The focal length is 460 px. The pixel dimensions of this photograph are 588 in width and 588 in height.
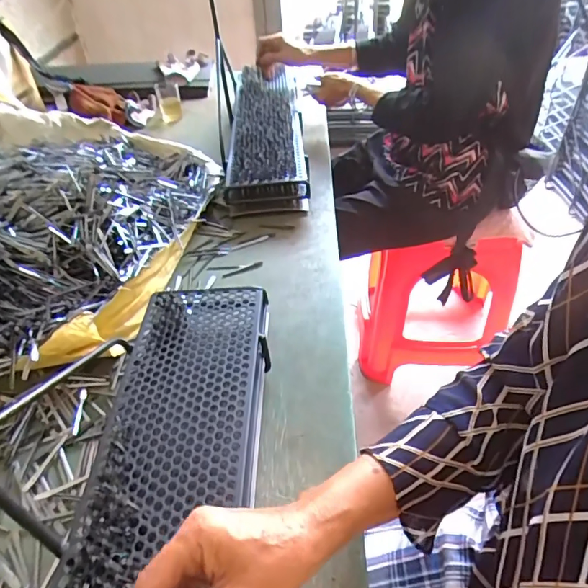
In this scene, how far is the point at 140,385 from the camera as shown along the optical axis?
1.601ft

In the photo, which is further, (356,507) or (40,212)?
(40,212)

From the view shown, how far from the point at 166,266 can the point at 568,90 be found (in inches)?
82.94

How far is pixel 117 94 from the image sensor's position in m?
1.301

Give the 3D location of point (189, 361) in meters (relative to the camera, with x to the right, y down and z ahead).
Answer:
(-0.117, 0.075, 0.511)

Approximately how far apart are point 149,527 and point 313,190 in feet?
2.206

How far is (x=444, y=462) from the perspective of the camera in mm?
332

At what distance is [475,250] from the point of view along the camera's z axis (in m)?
1.027

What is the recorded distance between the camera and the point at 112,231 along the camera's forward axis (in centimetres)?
66.6

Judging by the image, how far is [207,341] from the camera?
52.8cm

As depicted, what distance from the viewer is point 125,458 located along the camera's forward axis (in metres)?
0.421

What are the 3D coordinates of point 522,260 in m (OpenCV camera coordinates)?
(0.533, -0.078, 1.068)

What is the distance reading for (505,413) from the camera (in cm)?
34.8

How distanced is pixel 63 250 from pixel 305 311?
14.18 inches

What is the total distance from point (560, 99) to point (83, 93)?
1.954 m

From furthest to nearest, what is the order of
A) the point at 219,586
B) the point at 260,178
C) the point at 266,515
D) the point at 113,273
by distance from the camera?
the point at 260,178, the point at 113,273, the point at 266,515, the point at 219,586

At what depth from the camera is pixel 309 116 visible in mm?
1134

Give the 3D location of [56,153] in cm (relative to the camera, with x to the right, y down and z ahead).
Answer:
(-43.8, -25.9, 84.5)

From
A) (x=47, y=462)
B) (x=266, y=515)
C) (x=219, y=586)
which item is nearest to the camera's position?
(x=219, y=586)

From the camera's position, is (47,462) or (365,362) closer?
(47,462)

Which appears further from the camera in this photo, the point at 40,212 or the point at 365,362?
the point at 365,362

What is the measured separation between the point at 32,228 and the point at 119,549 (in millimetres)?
499

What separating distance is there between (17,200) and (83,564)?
55.5cm
